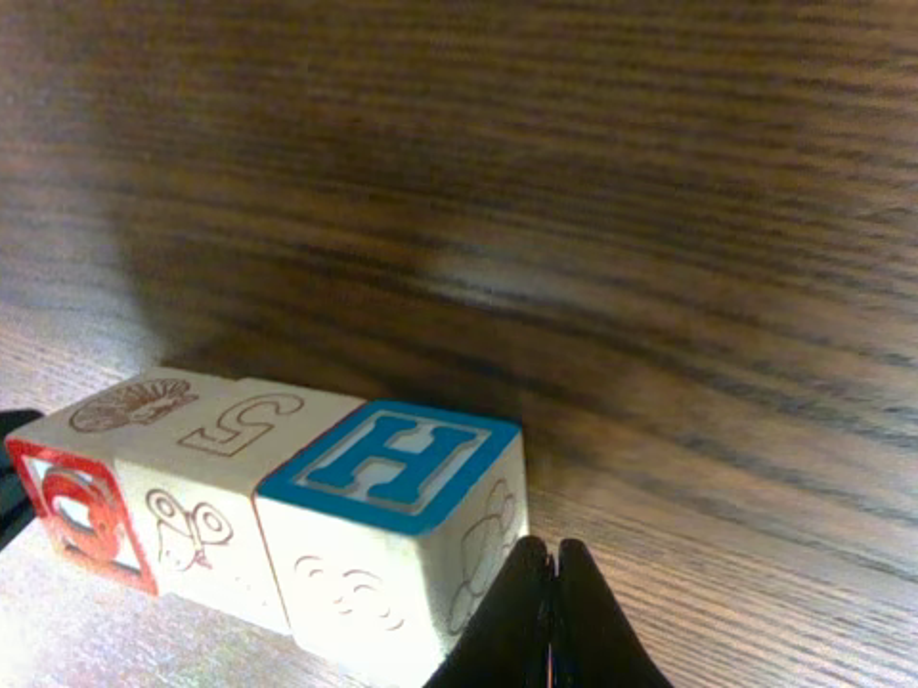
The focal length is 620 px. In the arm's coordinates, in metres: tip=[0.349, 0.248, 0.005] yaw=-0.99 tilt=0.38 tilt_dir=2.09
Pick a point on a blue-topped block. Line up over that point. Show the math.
Blue-topped block: pixel (385, 474)
Where the gripper would land: (576, 516)
Gap right in the image ~ -0.023 m
Gap up in the image ~ 0.015 m
Image right, in the arm's axes = (cos(yaw), sin(yaw)) = (cos(-0.99), sin(-0.99)) = (0.549, -0.836)
Image up, in the arm's axes = (-sin(yaw), cos(yaw)) = (0.836, 0.549)
Move = gap right * image right + gap up * image up = -0.023 * (0.549, -0.836) + 0.015 * (0.836, 0.549) = (0.000, 0.027) m
Target = tip + move = (0.349, 0.248) + (0.000, 0.027) = (0.349, 0.275) m
Length of the move = sqrt(0.000**2 + 0.027**2) = 0.027 m
Lined up already (within 0.02 m)? 0.027 >= 0.02, so no
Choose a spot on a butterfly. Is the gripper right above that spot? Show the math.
Butterfly: pixel (194, 528)
Where the gripper would land: (576, 516)
Gap right in the image ~ -0.053 m
Gap up in the image ~ 0.003 m
Image right, in the arm's axes = (cos(yaw), sin(yaw)) = (cos(-0.99), sin(-0.99)) = (0.549, -0.836)
Image up, in the arm's axes = (-sin(yaw), cos(yaw)) = (0.836, 0.549)
Move = gap right * image right + gap up * image up = -0.053 * (0.549, -0.836) + 0.003 * (0.836, 0.549) = (-0.027, 0.046) m
Target = tip + move = (0.349, 0.248) + (-0.027, 0.046) = (0.322, 0.294) m
Length of the move = sqrt((-0.027)**2 + 0.046**2) = 0.053 m
Lined up (within 0.02 m)? 0.053 >= 0.02, so no
